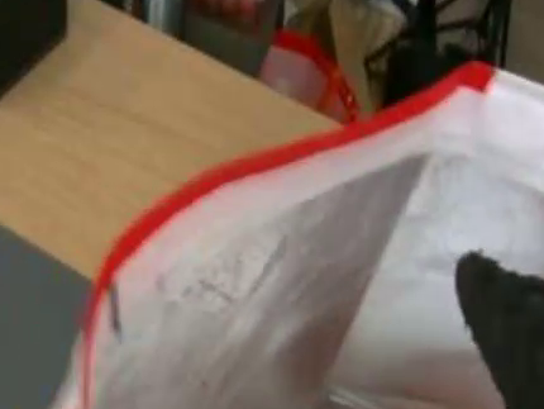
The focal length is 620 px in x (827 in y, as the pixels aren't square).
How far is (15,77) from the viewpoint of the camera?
1.943 ft

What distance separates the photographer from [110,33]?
2.226 ft

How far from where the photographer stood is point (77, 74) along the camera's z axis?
62.9 centimetres

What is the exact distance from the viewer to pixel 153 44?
2.261ft

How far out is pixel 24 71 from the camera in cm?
60.1

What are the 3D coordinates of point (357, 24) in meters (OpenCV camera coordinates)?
(0.249, -0.407, 1.987)

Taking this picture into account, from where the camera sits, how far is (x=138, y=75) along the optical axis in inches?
25.70

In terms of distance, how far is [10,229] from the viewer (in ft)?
1.64

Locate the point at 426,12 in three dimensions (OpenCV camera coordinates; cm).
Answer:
(48.4, -45.9, 213.5)

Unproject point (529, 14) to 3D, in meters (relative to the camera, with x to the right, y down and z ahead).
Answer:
(0.985, -0.548, 2.655)

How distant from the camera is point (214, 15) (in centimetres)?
90.2

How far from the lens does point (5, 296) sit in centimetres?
46.2
